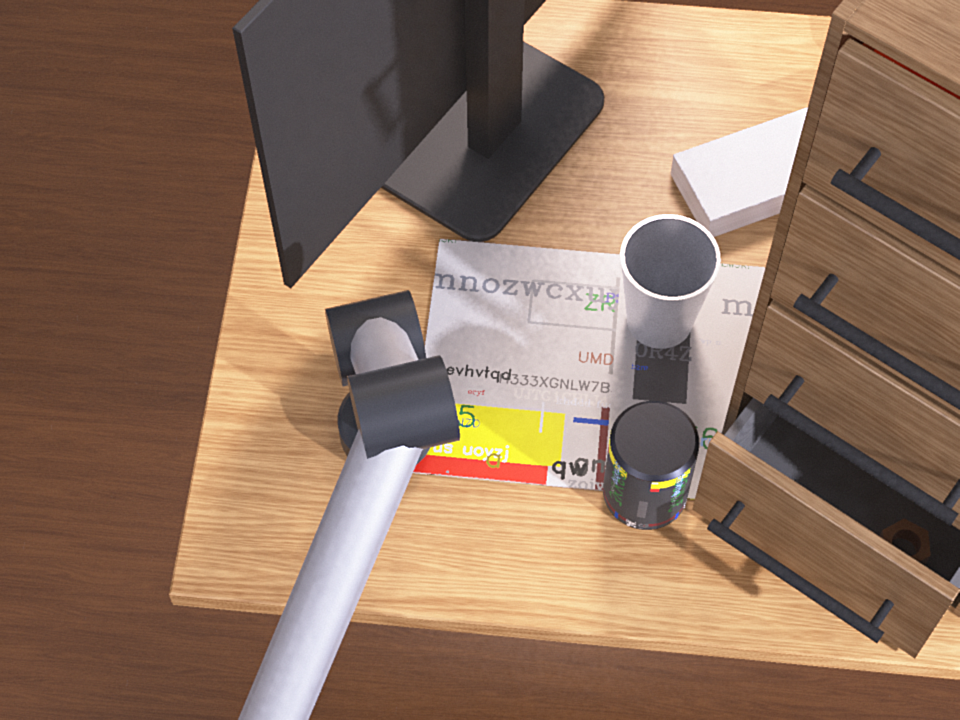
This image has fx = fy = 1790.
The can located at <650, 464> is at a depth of 1.46 m.
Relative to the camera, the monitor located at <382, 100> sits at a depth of 1.51 m.
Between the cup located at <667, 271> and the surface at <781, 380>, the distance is 0.28 m.
